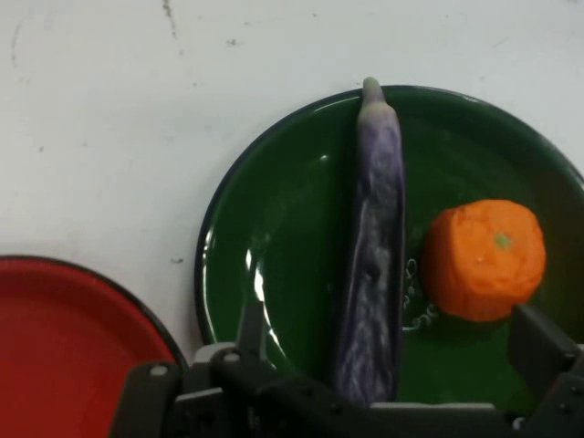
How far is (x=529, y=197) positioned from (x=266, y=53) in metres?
0.200

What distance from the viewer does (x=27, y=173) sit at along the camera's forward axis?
36.8cm

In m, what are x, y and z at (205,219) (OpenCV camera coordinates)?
(-0.049, 0.001, 0.313)

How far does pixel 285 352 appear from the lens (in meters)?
0.309

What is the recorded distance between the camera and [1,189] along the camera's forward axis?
365 mm

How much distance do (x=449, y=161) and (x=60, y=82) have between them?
0.894 feet

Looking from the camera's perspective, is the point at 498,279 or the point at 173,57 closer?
the point at 498,279

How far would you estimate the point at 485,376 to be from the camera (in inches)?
11.75

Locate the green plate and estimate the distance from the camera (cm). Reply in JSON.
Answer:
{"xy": [273, 238], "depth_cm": 33.2}

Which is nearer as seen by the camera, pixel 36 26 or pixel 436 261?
pixel 436 261

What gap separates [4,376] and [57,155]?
0.472 ft

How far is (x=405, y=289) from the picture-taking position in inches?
12.44

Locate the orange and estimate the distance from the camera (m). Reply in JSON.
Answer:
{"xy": [483, 260], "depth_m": 0.258}

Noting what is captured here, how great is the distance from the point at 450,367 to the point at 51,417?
0.718 ft

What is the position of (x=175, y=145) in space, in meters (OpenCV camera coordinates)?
(-0.078, -0.049, 0.369)

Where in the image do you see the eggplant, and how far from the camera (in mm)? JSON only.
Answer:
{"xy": [374, 265], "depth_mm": 286}

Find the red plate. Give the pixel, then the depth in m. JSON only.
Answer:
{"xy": [63, 356], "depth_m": 0.310}

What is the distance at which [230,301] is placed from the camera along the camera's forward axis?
0.308m

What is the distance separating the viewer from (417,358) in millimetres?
304

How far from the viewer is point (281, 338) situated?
313 millimetres

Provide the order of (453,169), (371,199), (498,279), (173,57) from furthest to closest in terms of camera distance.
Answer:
(173,57) → (453,169) → (371,199) → (498,279)
